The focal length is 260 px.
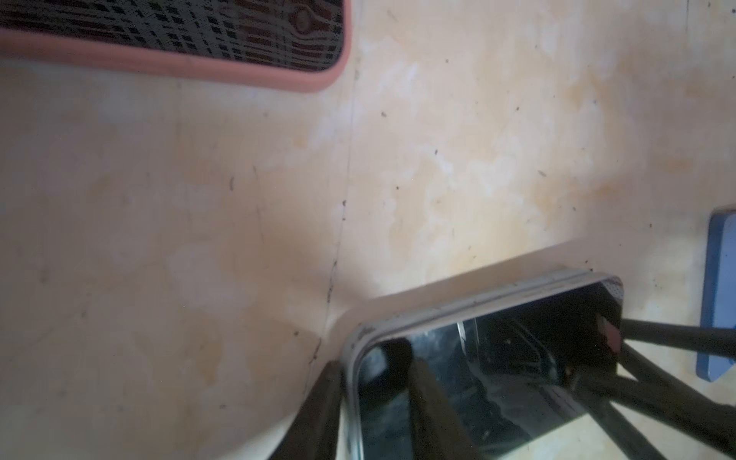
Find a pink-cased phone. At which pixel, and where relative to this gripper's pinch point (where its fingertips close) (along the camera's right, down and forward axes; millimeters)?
(199, 59), offset (-43, -90, -29)

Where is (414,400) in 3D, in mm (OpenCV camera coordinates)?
(12, 48, 78)

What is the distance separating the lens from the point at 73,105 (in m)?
0.065

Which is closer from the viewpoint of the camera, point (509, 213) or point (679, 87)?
point (509, 213)

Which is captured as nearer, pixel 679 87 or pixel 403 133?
pixel 403 133

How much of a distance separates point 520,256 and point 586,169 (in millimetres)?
65

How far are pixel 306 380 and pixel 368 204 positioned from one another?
0.064 meters

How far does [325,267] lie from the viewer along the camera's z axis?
93 millimetres

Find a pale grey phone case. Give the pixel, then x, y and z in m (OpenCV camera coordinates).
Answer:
(458, 311), at (0.037, 0.034, 0.113)

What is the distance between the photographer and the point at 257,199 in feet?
0.270

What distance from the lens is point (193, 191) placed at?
0.076m

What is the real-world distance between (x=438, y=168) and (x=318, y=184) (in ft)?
0.167

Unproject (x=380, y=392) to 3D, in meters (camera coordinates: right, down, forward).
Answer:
(0.003, 0.056, 0.095)

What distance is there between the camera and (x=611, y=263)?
164 mm

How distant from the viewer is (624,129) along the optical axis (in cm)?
15.8

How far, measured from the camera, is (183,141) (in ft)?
0.242

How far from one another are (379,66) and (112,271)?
101mm

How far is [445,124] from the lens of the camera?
108 mm

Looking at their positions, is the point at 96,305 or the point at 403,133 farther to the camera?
the point at 403,133
